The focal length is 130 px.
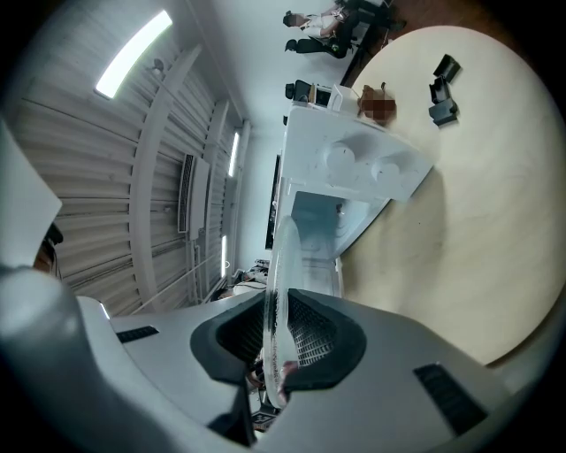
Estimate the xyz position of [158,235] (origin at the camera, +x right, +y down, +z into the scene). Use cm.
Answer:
(-209.8, 18.1, 180.9)

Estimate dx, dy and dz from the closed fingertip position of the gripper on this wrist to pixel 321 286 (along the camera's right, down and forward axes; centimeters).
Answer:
(14.5, 15.6, 31.8)

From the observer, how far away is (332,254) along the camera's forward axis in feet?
1.474

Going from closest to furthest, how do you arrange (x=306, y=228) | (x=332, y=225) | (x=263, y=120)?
(x=332, y=225), (x=306, y=228), (x=263, y=120)

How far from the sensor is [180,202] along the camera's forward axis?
202.8 cm

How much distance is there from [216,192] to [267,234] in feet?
7.095

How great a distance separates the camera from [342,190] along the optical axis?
0.237 meters

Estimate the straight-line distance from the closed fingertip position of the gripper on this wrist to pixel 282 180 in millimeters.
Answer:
182

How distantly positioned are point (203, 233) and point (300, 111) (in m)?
3.401

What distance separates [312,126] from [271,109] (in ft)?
13.380

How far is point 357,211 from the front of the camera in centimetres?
32.9

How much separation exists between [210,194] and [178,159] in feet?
3.464

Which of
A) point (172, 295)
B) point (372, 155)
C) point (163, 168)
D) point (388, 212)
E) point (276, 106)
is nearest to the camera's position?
point (372, 155)

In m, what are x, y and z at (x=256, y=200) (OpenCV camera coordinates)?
(-0.849, -0.838, 4.413)

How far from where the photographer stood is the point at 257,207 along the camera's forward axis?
4.452 metres

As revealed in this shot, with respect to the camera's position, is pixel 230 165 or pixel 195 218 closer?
pixel 195 218

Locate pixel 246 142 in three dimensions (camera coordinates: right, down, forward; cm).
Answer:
(-111.9, -267.3, 381.0)

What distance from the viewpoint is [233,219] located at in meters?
4.220

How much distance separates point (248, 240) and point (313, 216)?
4.252 m

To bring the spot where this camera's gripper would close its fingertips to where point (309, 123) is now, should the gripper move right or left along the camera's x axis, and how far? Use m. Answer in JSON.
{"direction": "right", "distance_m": 0.039}

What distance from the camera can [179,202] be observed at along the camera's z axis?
2014 mm

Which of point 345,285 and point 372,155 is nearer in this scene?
point 372,155

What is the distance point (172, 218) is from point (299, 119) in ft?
9.438

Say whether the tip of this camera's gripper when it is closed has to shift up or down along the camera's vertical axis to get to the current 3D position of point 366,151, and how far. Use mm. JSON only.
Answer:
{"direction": "up", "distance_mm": 149}

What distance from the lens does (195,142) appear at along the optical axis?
2.311 metres

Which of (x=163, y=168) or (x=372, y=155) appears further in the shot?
(x=163, y=168)

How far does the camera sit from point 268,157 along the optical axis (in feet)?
13.837
